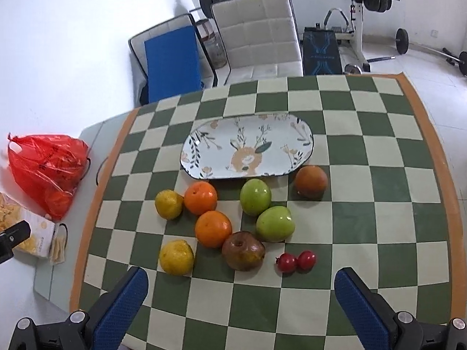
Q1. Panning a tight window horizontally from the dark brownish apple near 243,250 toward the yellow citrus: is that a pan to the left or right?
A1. Left

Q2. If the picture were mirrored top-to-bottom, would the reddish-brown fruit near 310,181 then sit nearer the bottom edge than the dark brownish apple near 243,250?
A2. Yes

